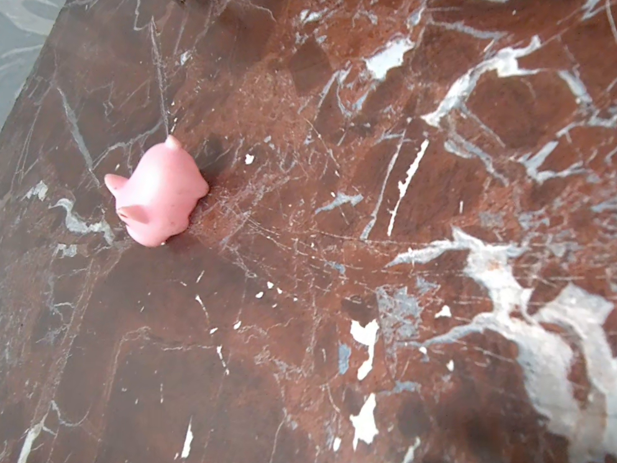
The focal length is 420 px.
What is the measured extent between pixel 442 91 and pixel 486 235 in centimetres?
5.5

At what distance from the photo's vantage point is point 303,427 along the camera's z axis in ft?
0.447

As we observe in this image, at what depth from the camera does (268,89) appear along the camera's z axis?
21.6 centimetres

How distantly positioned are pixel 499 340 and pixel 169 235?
6.56 inches

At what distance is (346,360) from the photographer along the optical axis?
133 mm

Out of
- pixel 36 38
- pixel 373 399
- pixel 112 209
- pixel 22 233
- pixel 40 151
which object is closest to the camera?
pixel 373 399

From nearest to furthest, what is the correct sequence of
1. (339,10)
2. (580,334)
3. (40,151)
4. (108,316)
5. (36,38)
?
(580,334) → (339,10) → (108,316) → (40,151) → (36,38)

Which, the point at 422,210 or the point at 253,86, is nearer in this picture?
the point at 422,210

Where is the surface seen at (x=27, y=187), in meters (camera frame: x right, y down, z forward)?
(-0.231, -0.035, 0.428)

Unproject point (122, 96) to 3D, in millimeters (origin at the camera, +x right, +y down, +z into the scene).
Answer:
(-128, -92, 349)

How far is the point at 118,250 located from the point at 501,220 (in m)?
0.223

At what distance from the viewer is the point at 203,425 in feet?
0.558

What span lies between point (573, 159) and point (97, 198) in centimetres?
29.4

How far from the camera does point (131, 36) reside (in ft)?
1.249

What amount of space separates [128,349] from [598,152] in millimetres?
217

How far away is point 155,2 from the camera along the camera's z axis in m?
0.370

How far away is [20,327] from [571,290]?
347mm

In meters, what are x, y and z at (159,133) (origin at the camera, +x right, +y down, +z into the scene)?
(-0.085, -0.055, 0.283)

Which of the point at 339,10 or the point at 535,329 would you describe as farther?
the point at 339,10

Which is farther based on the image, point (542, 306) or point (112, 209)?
point (112, 209)

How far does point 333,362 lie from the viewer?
0.446 ft

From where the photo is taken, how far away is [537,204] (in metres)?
0.104

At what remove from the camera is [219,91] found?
0.819 ft
